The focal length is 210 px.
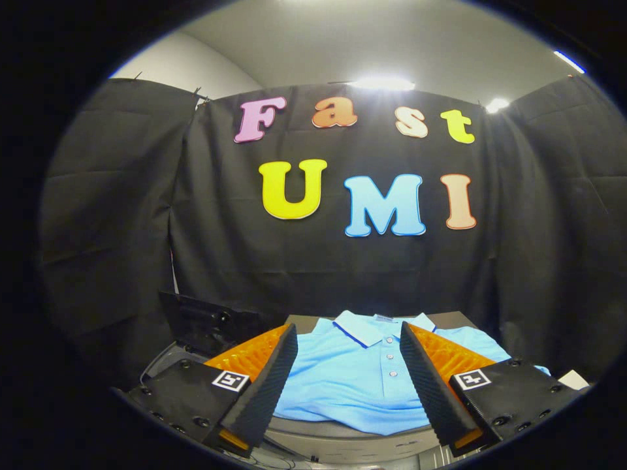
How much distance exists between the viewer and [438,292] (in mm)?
825

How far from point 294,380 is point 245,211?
0.898 m

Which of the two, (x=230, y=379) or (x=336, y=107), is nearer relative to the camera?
(x=230, y=379)

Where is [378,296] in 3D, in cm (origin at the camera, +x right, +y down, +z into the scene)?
(28.8, 32.3, 90.0)

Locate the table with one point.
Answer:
(353, 444)

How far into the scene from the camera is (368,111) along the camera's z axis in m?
0.897

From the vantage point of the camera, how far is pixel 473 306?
0.763 m

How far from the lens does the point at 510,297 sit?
56.6cm

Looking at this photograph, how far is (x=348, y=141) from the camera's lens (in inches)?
36.36

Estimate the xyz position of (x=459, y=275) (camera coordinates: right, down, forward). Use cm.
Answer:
(66.0, 21.4, 79.7)

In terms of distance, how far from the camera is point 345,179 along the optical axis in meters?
0.928

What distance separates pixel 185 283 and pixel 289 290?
1.777ft

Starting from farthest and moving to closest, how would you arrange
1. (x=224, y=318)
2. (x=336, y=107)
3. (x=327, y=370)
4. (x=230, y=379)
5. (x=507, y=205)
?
(x=336, y=107) > (x=507, y=205) > (x=224, y=318) > (x=327, y=370) > (x=230, y=379)

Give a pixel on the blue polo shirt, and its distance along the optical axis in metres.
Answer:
(347, 385), 0.172 metres

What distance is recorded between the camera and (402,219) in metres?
0.864

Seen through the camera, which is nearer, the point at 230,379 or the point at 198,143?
the point at 230,379

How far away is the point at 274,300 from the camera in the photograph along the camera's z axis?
38.22 inches

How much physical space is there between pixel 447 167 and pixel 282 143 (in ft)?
2.639

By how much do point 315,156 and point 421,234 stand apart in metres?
0.640
